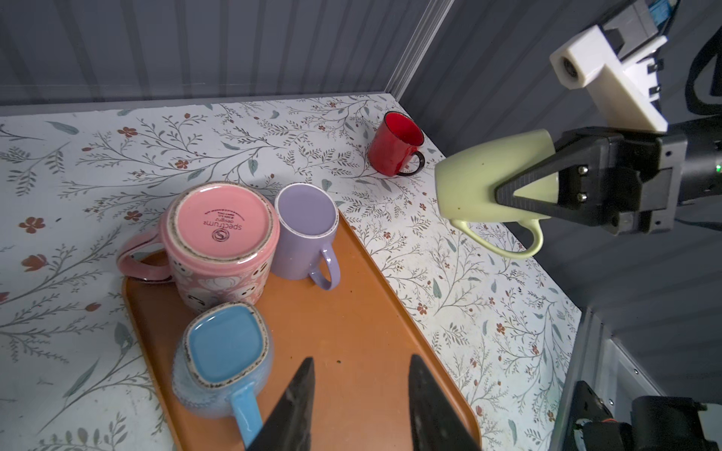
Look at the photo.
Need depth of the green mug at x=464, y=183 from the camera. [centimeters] about 25.2 centimeters
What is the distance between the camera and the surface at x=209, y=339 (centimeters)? about 17.2 centimeters
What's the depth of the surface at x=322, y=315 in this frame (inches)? about 12.6 inches
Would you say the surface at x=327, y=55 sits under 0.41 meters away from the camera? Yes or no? no
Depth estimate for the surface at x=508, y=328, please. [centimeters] about 45.3 centimeters
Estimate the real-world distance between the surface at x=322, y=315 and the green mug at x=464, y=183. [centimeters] about 22.0 centimeters
